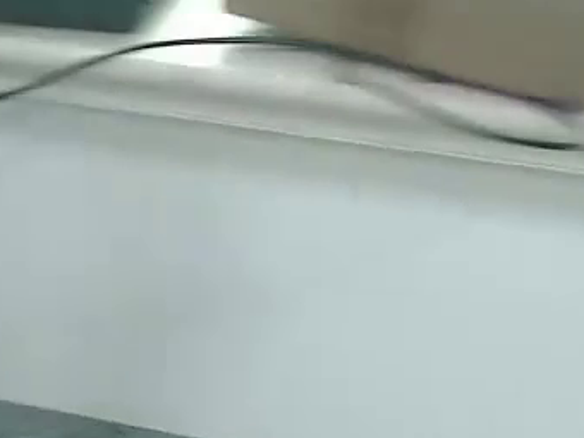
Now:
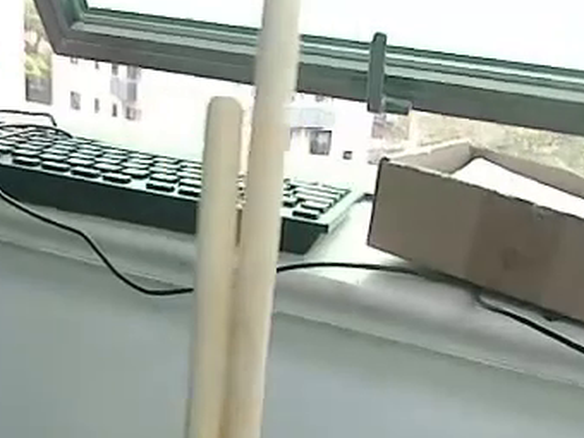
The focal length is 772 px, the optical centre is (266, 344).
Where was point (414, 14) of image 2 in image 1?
out of view
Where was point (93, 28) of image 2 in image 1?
out of view
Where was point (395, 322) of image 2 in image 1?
[250, 106]
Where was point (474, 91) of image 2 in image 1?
out of view
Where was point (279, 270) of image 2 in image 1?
[103, 57]
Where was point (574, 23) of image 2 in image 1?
out of view
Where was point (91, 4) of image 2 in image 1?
out of view
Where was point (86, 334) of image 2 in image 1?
out of view
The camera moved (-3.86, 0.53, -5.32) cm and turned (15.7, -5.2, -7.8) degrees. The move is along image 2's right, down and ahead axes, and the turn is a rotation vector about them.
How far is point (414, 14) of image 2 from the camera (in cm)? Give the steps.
Match in image 1: out of view, so can't triangulate
Depth ~ 82.9 cm
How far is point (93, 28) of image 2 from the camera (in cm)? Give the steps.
Match in image 1: out of view, so can't triangulate
Depth ~ 103.3 cm
